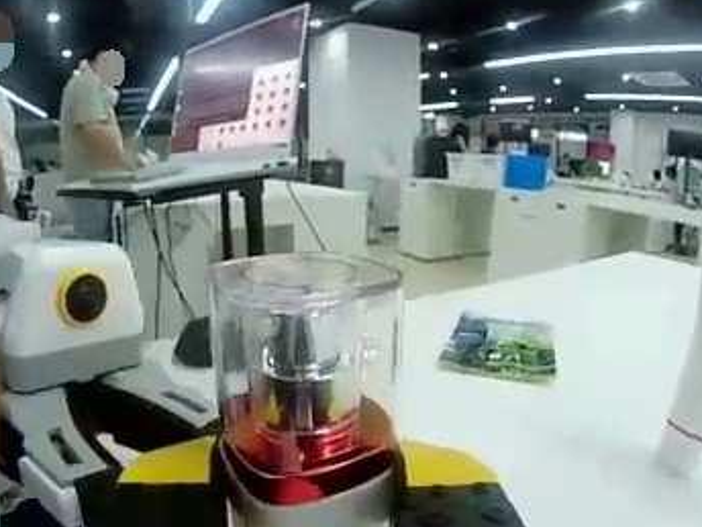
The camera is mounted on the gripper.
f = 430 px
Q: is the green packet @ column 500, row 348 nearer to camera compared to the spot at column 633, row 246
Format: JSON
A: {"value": true}
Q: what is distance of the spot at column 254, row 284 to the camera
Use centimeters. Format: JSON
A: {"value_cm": 9.0}
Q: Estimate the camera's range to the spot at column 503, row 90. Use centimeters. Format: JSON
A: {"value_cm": 521.7}
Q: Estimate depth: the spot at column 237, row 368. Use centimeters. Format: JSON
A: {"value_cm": 8.8}
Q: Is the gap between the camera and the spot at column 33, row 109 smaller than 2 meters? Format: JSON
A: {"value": false}
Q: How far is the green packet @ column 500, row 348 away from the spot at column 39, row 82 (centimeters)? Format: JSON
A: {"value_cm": 585.2}
